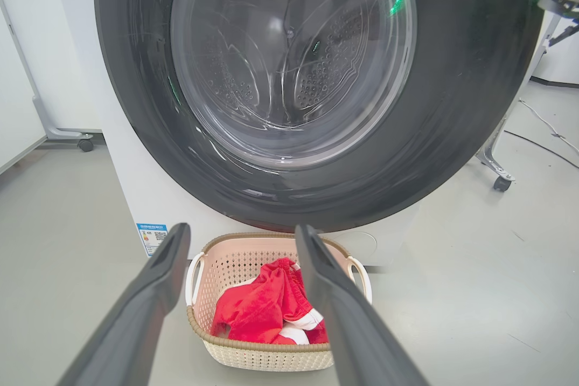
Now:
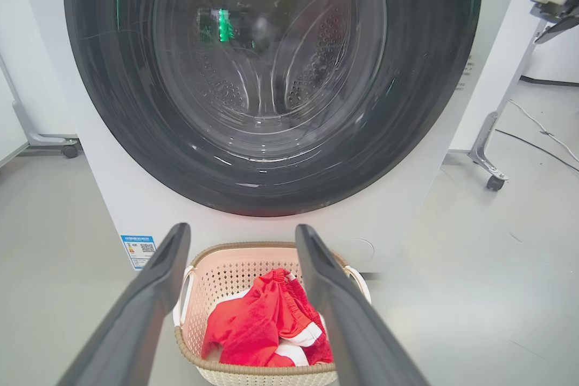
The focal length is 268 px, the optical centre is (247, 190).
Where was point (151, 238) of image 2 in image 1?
[164, 226]
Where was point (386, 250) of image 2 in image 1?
[389, 244]
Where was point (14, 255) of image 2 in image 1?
[34, 242]
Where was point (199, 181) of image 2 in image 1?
[212, 173]
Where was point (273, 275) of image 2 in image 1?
[279, 263]
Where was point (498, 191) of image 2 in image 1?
[505, 191]
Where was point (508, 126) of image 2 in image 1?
[517, 128]
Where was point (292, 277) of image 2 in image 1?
[296, 267]
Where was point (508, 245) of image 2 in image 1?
[512, 244]
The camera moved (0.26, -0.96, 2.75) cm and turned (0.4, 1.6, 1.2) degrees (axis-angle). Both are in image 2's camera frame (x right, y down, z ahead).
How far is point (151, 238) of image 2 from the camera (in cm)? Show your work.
In image 1: (164, 226)
Lens distortion: small
Without the rotation = (164, 226) rotated by (-0.4, -1.6, -1.2) degrees = (156, 230)
Parallax in y = 230 − 238 = -8 px, too small to triangulate
Depth by eye ≈ 53.2 cm
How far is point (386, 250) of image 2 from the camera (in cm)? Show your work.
In image 1: (389, 244)
Lens distortion: small
Without the rotation = (389, 244) rotated by (-0.4, -1.6, -1.2) degrees = (381, 242)
Parallax in y = 242 − 250 = -8 px, too small to triangulate
Depth by eye ≈ 53.4 cm
